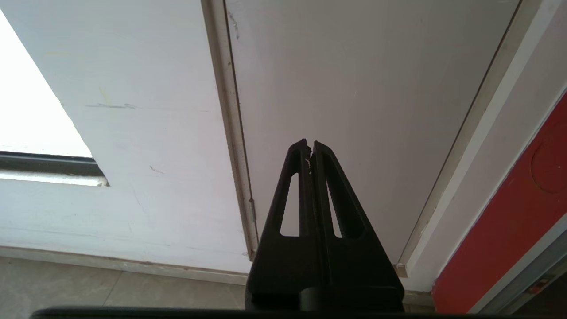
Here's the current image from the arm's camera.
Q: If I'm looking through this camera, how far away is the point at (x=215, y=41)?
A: Depth: 0.575 meters.
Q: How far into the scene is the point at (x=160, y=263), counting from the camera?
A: About 1.172 meters.
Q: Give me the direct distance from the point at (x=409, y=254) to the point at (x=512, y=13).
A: It's about 0.743 meters.
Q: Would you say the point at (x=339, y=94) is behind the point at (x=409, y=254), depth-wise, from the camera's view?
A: No
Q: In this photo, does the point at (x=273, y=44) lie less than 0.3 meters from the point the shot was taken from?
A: No
